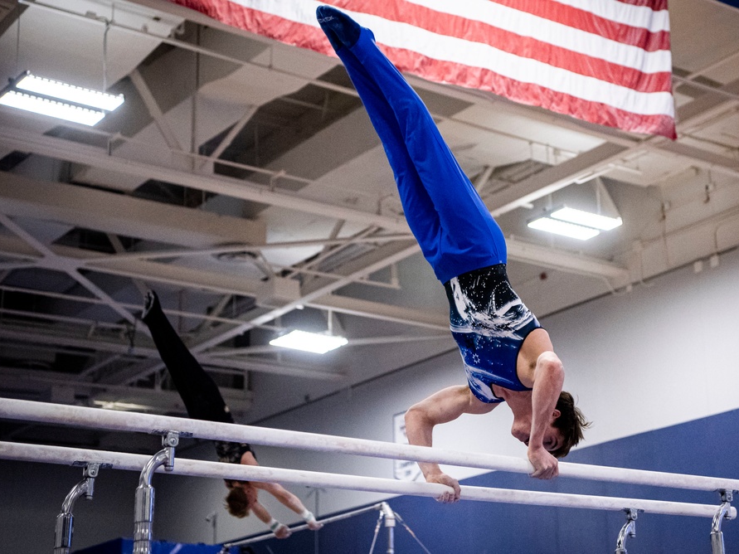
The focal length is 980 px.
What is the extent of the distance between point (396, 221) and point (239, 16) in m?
4.06

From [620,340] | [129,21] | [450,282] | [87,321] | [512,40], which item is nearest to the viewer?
[450,282]

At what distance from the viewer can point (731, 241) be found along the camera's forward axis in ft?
28.9

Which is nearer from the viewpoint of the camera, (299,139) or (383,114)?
(383,114)

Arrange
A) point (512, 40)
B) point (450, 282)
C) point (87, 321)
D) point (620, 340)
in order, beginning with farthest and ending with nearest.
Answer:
point (87, 321) → point (620, 340) → point (512, 40) → point (450, 282)

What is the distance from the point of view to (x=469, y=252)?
3659mm

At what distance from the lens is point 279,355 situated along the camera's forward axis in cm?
1339

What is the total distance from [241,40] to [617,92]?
2934 mm

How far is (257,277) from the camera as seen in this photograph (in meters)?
11.5

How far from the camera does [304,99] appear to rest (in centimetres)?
981

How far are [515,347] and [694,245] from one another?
6173 mm

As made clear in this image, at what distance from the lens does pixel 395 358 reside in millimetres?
12583

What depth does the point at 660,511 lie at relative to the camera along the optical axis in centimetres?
430

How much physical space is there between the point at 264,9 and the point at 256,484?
3467 millimetres

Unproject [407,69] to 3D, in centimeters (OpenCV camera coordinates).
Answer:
(21, -112, 526)

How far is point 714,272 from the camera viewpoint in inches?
354

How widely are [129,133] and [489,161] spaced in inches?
128

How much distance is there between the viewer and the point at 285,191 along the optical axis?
8.24 meters

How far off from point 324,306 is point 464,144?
3013 millimetres

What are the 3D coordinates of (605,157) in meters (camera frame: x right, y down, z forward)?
(1.85, -0.94, 7.67)

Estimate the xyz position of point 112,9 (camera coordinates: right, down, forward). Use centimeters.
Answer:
(-173, -180, 661)

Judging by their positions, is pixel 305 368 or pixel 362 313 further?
pixel 305 368

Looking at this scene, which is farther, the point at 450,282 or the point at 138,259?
the point at 138,259
